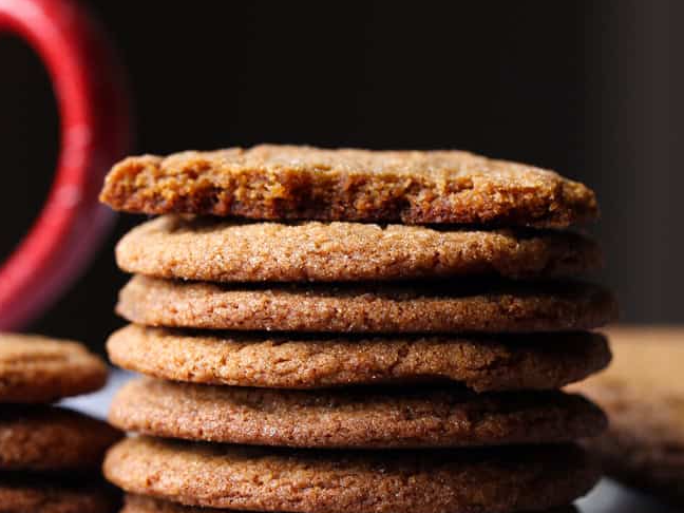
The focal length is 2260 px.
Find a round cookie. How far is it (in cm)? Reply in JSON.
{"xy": [358, 357], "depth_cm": 33.5}
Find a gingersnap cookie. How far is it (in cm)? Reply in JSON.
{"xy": [368, 308], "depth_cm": 33.3}
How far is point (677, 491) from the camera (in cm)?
40.3
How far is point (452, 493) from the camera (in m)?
0.34
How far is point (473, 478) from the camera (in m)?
0.34
